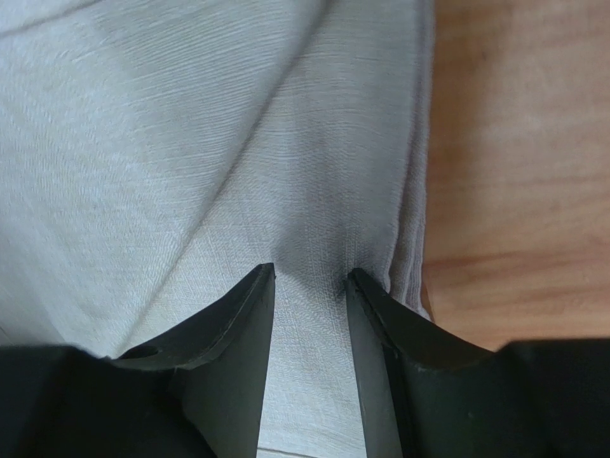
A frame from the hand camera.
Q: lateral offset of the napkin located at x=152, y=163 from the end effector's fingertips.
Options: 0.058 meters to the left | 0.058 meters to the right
0.058 meters to the left
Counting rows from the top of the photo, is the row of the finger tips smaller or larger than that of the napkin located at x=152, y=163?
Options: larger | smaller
larger
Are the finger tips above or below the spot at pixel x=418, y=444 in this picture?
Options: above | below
above
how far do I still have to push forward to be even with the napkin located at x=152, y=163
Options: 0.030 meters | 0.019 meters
0.030 meters
